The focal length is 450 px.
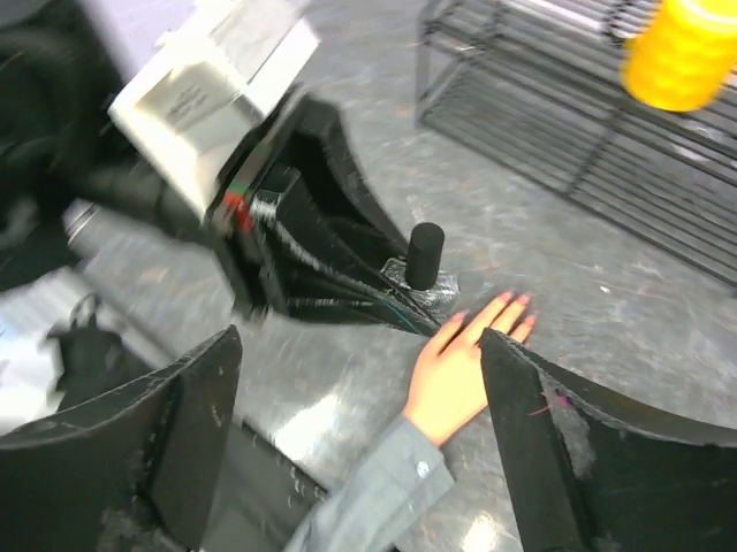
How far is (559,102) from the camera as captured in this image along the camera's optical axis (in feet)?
1.988

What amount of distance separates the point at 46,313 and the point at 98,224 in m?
0.131

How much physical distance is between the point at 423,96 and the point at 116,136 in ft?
1.669

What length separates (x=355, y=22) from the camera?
70.8 cm

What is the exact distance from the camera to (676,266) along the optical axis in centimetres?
50.9

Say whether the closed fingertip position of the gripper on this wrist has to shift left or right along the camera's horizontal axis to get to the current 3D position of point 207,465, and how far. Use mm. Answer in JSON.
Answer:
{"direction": "left", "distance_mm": 40}

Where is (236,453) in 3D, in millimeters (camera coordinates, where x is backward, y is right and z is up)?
(-475, -137, -187)

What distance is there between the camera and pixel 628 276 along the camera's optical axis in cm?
51.0

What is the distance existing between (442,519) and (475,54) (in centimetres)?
61.0

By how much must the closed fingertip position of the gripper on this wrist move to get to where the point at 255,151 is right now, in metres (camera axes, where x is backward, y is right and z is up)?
(-0.027, -0.042, 0.070)

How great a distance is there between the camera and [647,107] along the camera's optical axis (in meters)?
0.528

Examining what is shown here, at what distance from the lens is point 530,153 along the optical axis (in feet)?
1.909

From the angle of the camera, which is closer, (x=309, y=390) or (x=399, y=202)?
(x=309, y=390)

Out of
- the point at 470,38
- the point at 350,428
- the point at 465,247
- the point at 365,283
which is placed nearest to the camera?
the point at 365,283

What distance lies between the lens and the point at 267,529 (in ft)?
1.463

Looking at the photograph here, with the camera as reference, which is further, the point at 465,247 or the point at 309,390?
the point at 465,247

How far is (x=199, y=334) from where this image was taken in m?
0.533

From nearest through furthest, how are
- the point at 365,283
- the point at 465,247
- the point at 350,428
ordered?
1. the point at 365,283
2. the point at 350,428
3. the point at 465,247

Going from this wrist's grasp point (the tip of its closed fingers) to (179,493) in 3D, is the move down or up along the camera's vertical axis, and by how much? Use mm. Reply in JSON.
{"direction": "down", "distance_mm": 28}

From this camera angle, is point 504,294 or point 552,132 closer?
point 504,294

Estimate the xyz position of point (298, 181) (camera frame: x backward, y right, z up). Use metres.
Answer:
(-0.171, -0.026, 0.036)

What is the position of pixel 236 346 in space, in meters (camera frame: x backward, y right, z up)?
(-0.144, -0.042, -0.022)

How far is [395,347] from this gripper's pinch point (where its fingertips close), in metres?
0.363

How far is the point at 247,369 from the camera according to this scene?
1.682ft

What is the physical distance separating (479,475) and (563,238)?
0.287 metres

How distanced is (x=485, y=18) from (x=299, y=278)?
0.645 meters

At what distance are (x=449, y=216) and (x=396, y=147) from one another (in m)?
0.127
